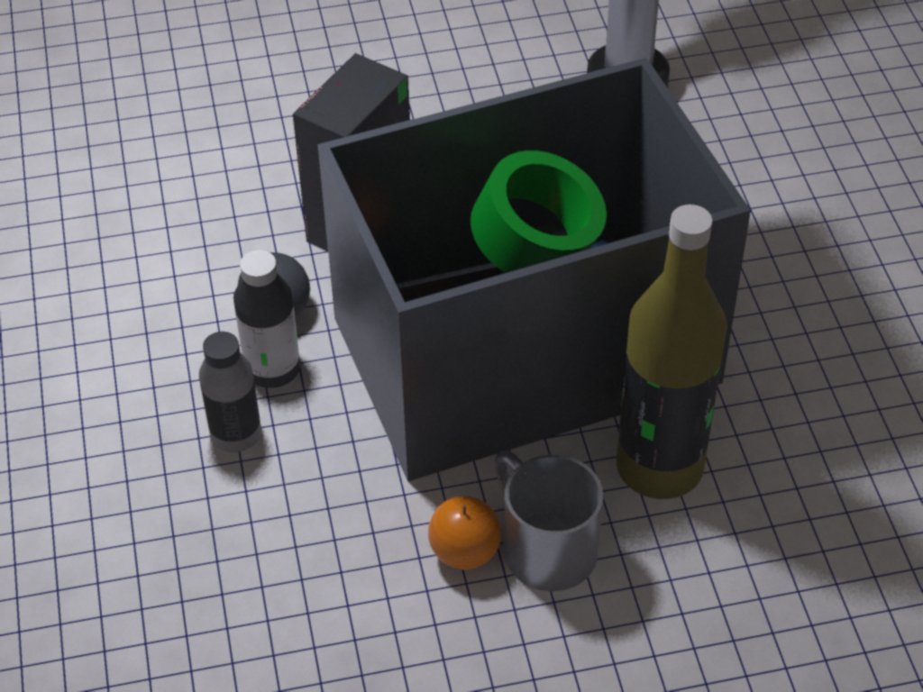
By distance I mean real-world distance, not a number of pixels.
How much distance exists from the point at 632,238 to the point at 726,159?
40.8cm

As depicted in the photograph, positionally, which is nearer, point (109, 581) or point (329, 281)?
point (109, 581)

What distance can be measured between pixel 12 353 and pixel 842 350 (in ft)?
2.481

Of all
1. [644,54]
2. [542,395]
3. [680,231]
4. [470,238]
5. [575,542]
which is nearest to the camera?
[680,231]

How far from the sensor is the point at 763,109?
183.2 cm

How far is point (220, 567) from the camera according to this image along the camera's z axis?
58.14 inches

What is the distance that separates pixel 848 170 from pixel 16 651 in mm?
918

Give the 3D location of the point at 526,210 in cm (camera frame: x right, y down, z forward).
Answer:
(6.0, -12.4, 162.9)

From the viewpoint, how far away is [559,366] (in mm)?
1490

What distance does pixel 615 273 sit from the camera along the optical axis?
1.426 meters

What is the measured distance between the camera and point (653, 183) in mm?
1601

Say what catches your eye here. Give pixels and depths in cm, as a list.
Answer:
- mug (552,507): 149.8 cm

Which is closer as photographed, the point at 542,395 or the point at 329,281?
the point at 542,395

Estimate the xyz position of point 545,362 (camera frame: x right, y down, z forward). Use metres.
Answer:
(0.070, 0.014, 1.479)

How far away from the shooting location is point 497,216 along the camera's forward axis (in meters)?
1.467

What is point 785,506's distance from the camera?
4.958 feet

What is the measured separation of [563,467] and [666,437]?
0.087m

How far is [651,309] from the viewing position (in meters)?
1.372
